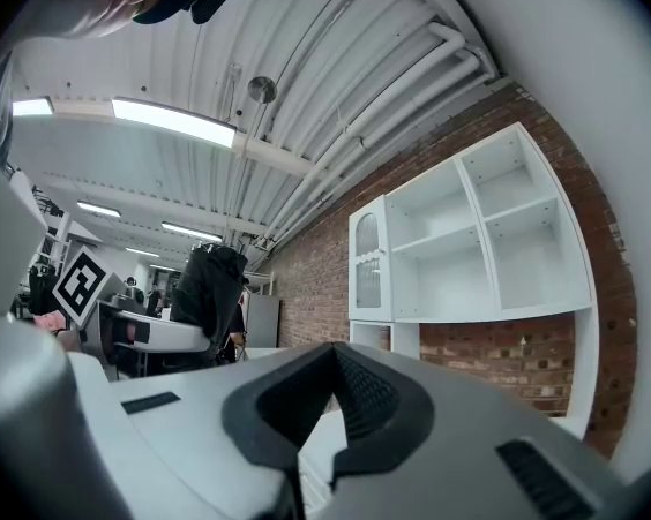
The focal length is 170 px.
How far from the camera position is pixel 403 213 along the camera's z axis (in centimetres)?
89.5

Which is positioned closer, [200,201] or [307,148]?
[307,148]

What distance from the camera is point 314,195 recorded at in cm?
176.0

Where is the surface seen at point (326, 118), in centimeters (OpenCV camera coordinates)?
(-1.2, -123.5, 126.2)

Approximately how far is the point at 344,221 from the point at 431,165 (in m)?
0.92

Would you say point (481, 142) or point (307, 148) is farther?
point (307, 148)

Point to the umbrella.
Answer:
[211,291]

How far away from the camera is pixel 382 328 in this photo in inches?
40.54

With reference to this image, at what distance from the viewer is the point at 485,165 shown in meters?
0.50

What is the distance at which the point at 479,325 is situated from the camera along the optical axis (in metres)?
0.58

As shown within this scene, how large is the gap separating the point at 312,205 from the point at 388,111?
1.26m

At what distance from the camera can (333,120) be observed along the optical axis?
1.29 m

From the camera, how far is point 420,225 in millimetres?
872

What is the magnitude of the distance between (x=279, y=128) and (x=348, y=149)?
70.8 cm

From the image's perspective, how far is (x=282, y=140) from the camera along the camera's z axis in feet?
4.94

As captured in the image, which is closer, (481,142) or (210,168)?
(481,142)

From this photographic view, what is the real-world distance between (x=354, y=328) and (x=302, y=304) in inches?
50.89

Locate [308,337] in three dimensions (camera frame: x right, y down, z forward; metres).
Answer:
(-0.192, 0.857, 1.828)
